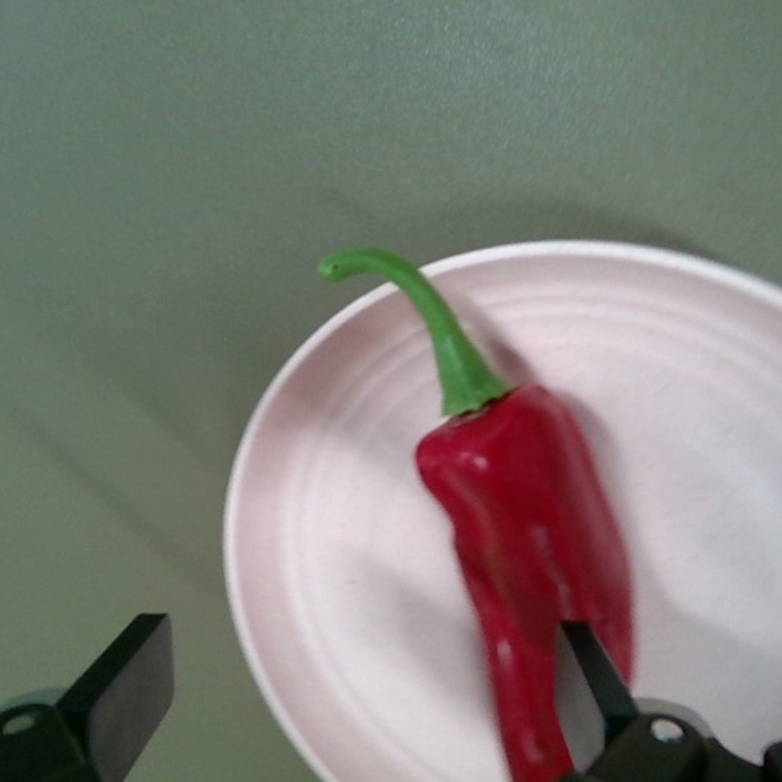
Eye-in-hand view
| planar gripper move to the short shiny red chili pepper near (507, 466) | right: 3.4 centimetres / up: 5.0 centimetres |
